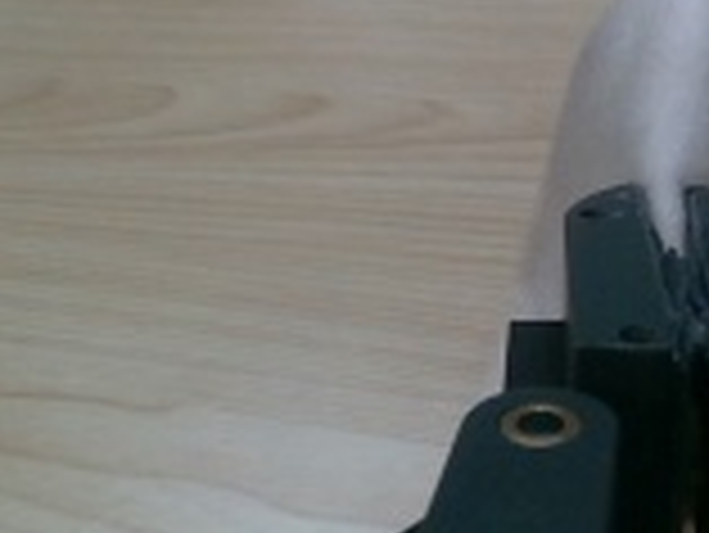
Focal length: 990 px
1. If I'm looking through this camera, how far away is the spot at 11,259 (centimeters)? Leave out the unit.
28.6
